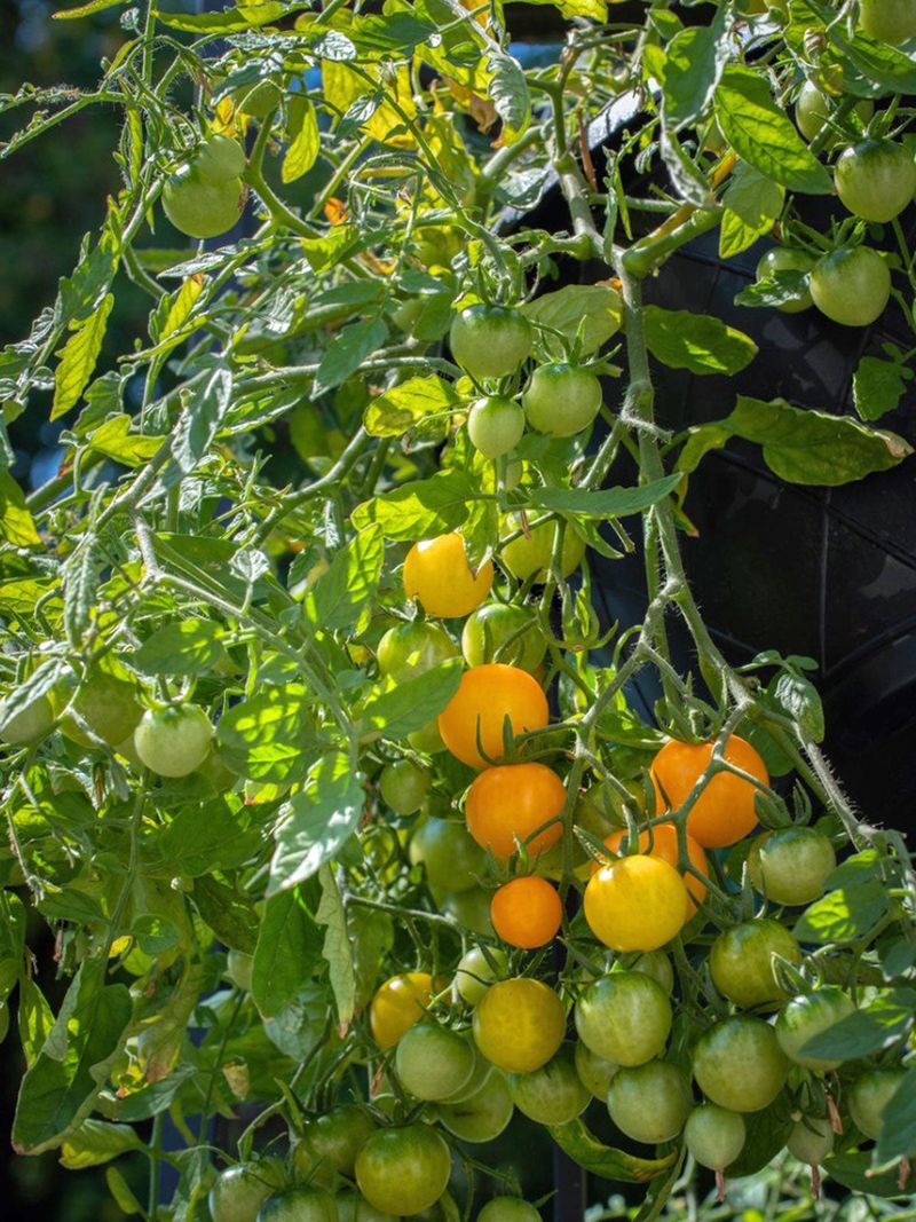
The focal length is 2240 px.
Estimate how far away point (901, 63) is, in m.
0.550
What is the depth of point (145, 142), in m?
0.597
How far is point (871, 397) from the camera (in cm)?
62.5
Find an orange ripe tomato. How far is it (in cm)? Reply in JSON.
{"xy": [718, 794], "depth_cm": 57.0}
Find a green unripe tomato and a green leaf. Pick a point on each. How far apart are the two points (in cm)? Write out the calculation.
Green unripe tomato: at (791, 864), depth ≈ 54.7 cm
Green leaf: at (71, 1059), depth ≈ 58.3 cm
Gap in the image plane ≈ 19.0 cm
Depth gap = 58.3 − 54.7 = 3.6 cm
Distance = √(gap in the image plane² + depth gap²) = √(19.0² + 3.6²) = 19.3 cm
